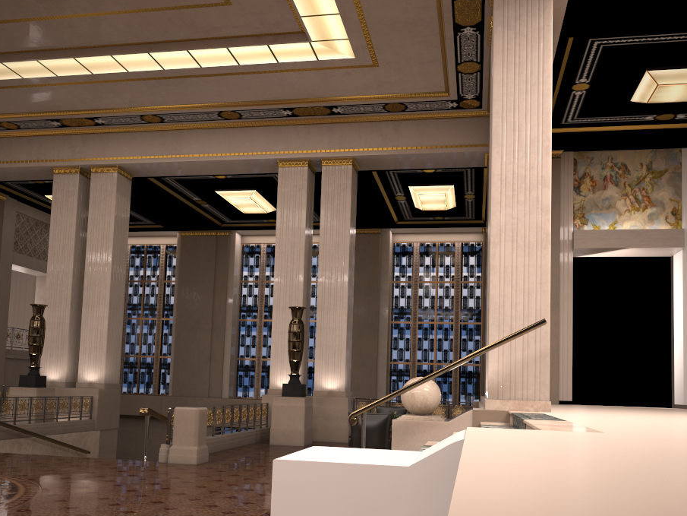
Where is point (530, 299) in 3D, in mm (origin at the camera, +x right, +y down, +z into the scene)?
(2192, 492, 7832)

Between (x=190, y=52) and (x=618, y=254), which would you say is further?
(x=618, y=254)

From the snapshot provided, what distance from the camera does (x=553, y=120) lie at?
44.1 feet

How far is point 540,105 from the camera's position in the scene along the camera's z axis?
827 cm

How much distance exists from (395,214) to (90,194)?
881cm

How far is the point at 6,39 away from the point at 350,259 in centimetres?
792

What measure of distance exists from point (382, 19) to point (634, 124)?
553 centimetres

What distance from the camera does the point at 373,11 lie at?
1145 cm

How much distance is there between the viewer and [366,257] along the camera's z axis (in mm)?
21893

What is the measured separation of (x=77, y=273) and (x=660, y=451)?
1602 cm

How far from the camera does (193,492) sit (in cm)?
694

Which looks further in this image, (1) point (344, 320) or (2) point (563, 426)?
(1) point (344, 320)

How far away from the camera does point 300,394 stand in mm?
13173

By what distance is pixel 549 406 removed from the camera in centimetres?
753

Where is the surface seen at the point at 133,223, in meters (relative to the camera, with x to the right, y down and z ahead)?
(-7.12, -1.16, 23.04)

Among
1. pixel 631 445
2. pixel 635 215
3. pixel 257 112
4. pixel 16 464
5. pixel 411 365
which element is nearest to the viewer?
pixel 631 445

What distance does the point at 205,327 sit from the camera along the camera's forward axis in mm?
22497

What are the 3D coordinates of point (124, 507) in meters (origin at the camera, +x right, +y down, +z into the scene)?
(-2.03, 2.31, 6.01)

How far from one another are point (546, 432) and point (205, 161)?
13618mm

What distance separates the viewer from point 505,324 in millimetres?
7833

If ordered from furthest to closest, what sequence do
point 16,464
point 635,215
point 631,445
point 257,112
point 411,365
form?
point 411,365 > point 257,112 > point 635,215 > point 16,464 > point 631,445

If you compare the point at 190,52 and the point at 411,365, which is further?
the point at 411,365

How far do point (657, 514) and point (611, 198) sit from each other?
14178 millimetres
